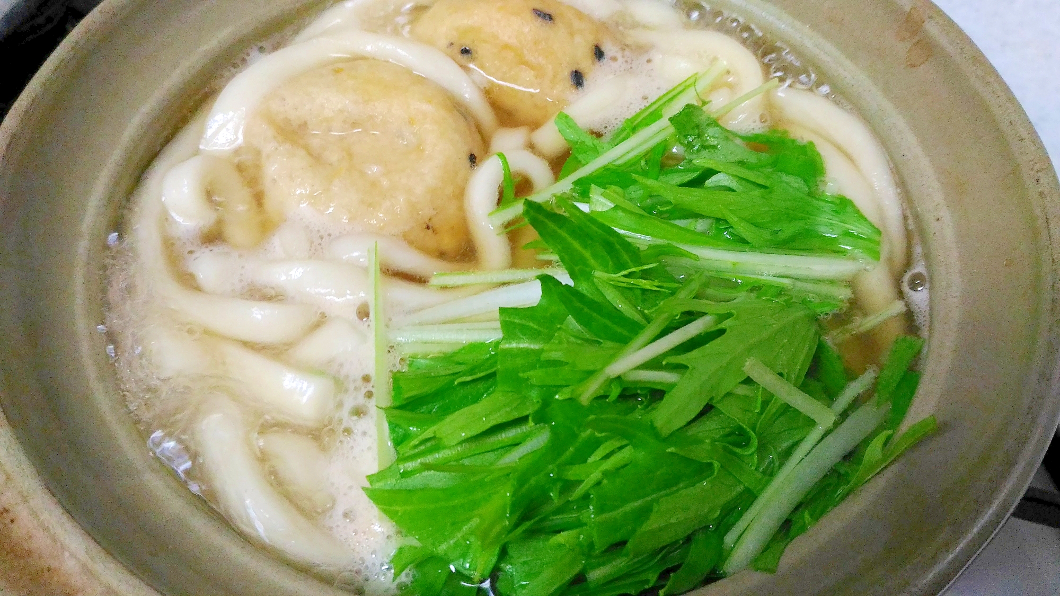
The span of the fried tofu ball located at (365, 153) from edge to edge is 0.053m.
